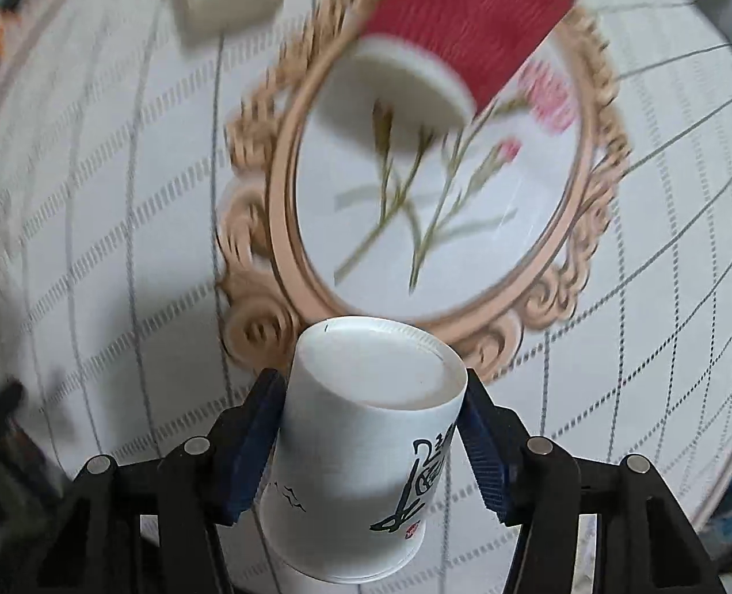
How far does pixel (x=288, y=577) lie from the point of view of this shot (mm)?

approximately 177 mm

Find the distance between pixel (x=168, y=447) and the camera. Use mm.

approximately 170 mm

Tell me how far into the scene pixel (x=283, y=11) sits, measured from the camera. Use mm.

approximately 156 mm

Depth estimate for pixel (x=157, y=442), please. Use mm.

approximately 170 mm

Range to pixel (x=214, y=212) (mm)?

approximately 163 mm

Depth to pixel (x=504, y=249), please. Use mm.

approximately 166 mm

